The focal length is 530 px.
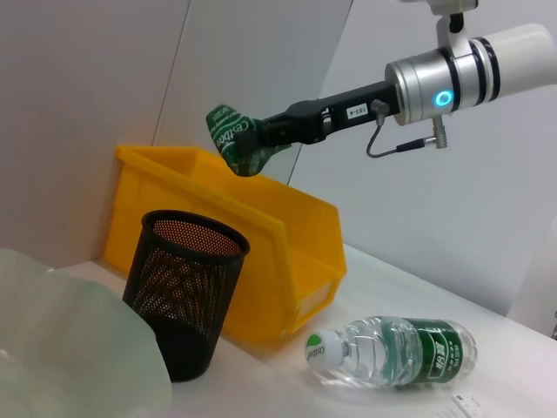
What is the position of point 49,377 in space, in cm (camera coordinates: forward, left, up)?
(34.6, 14.4, -10.8)

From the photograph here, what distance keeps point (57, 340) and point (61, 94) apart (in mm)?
187

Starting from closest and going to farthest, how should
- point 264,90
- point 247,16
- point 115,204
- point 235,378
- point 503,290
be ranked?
point 235,378 < point 115,204 < point 247,16 < point 264,90 < point 503,290

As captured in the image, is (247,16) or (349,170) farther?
(349,170)

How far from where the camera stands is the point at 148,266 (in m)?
0.378

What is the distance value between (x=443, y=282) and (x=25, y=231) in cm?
63.8

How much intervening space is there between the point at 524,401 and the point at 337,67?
0.559 meters

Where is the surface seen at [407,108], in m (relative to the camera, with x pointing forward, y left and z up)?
(0.435, -0.111, 0.084)

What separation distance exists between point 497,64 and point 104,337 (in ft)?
1.152

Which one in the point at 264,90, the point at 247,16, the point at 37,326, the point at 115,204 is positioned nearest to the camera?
the point at 37,326

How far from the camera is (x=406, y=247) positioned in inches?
34.21

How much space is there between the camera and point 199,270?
36.8 cm

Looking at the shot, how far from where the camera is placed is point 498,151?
2.627 ft

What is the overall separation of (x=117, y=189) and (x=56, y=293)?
0.560 ft

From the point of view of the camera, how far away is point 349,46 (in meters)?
0.861

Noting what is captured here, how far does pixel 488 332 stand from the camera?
0.713 meters

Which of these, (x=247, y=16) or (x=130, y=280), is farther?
(x=247, y=16)

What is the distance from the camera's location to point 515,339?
72.5 cm

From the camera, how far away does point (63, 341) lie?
14.06 inches

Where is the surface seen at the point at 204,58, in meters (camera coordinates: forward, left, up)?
(0.563, 0.072, 0.161)

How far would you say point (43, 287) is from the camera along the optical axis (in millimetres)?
367

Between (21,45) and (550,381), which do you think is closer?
(21,45)

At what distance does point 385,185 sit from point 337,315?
0.329 m
